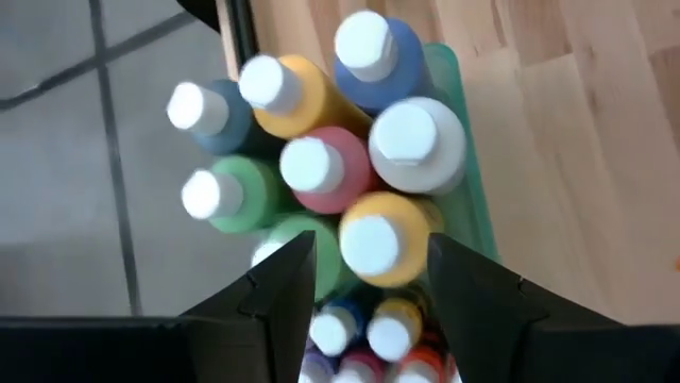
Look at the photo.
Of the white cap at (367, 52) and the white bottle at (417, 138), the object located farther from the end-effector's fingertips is the white cap.
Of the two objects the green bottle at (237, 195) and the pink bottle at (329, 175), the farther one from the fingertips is the green bottle.
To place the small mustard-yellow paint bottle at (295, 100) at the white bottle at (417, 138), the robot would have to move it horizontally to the right in the image.
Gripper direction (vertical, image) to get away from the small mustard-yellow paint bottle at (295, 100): down.
